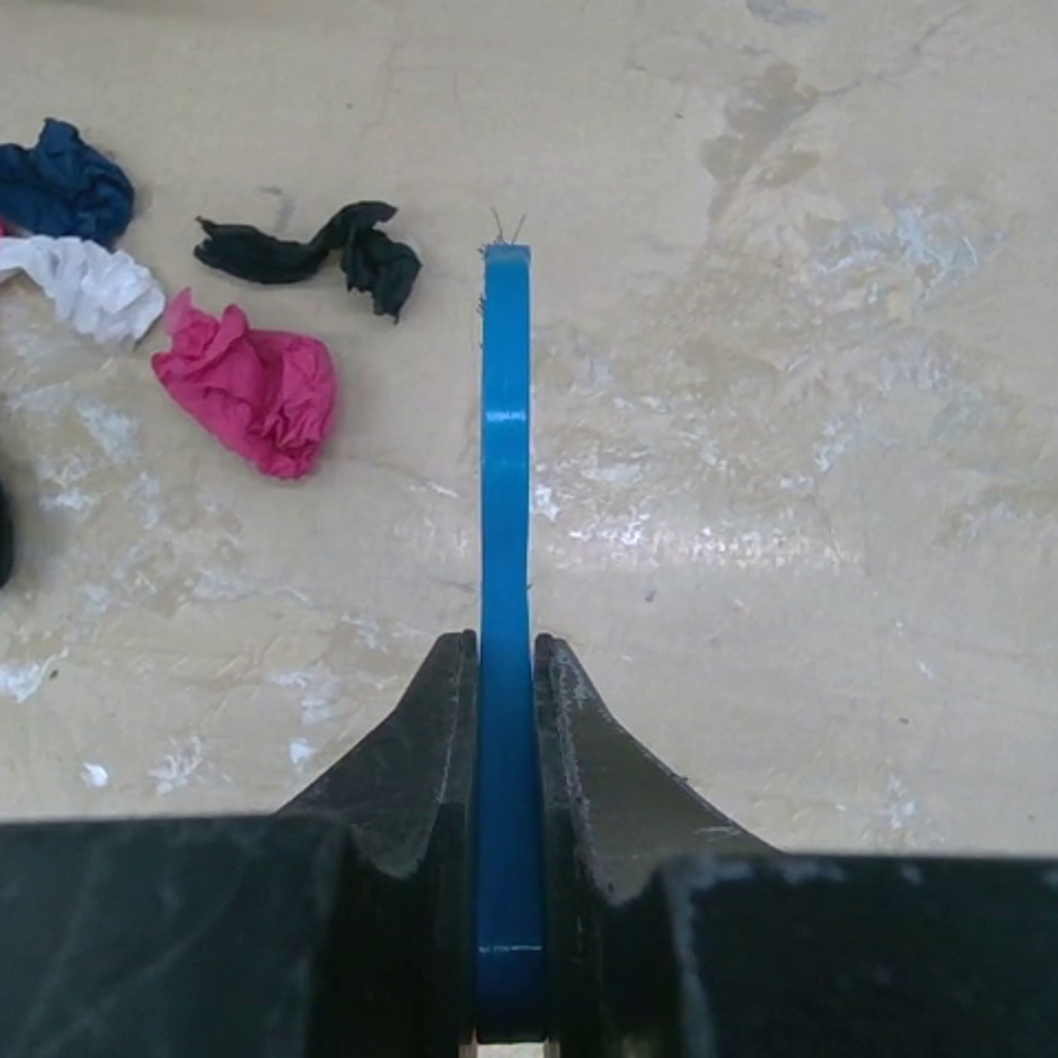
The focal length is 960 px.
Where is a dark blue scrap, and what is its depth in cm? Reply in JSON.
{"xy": [56, 188], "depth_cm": 35.9}
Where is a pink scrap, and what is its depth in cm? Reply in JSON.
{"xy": [250, 380], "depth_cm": 34.2}
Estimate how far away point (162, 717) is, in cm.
35.8
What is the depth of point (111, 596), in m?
0.363
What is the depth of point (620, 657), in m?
0.364
